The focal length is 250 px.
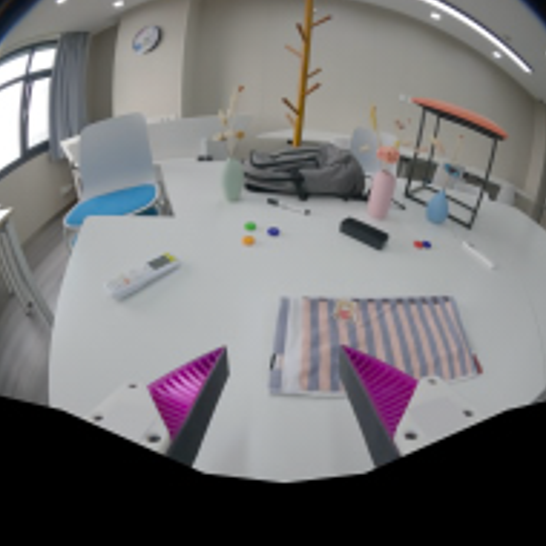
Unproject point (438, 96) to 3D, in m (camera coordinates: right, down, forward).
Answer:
(2.010, -2.127, 1.958)

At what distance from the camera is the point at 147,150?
39.49 inches

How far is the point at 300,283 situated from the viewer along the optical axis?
48.3cm

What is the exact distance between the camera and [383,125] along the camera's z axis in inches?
92.49

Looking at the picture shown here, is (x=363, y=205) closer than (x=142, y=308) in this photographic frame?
No

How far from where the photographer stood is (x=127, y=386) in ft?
0.306

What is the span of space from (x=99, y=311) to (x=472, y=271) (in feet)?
2.948

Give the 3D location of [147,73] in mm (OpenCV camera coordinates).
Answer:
(-1347, -2019, 1701)

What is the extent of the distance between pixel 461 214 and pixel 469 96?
277.9 cm

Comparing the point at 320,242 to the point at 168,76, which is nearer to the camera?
the point at 320,242

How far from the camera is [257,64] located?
6.670 ft

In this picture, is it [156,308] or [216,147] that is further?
[216,147]

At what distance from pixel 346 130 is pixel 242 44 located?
1600 millimetres

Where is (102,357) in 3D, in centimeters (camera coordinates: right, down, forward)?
(-26.8, 13.7, 30.7)

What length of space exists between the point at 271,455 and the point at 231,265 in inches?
14.57

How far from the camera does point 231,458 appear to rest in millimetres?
227

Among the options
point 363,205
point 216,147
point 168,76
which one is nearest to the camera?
point 363,205

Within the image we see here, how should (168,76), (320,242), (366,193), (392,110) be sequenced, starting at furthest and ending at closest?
(392,110)
(168,76)
(366,193)
(320,242)

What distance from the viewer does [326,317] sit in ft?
1.317

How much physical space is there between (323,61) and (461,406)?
3.043 meters

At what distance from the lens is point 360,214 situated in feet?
2.532

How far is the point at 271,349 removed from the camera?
0.360 metres

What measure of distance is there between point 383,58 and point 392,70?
0.571 feet
